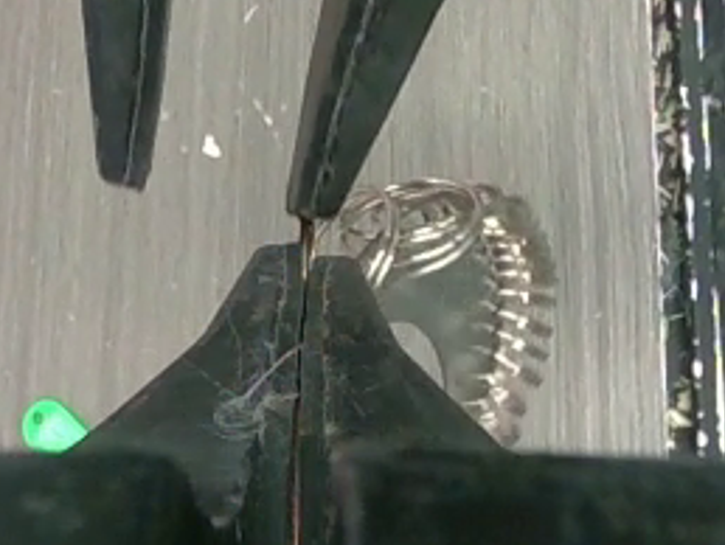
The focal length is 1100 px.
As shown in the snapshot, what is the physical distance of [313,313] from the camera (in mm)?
118

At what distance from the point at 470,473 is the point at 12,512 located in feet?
0.05

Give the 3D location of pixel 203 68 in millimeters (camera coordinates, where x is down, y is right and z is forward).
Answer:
(-93, -72, 490)

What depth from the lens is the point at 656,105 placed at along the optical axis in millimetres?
454

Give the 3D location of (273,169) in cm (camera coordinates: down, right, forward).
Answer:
(-4.5, -3.9, 47.8)

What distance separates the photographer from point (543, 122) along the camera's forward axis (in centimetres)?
46.1

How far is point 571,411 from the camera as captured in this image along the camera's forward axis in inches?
17.41

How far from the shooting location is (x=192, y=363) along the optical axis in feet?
0.34

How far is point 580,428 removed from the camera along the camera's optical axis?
44.1 centimetres

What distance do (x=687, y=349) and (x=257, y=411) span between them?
1.221ft

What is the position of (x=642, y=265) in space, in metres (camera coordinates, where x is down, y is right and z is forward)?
(-0.004, 0.111, 0.445)

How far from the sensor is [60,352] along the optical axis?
0.48 m

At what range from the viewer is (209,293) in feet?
1.56

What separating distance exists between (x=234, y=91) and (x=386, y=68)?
1.235 ft

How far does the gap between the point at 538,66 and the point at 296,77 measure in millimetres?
105

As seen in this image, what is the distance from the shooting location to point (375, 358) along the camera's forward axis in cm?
10.4

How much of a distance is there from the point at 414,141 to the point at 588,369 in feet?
0.38
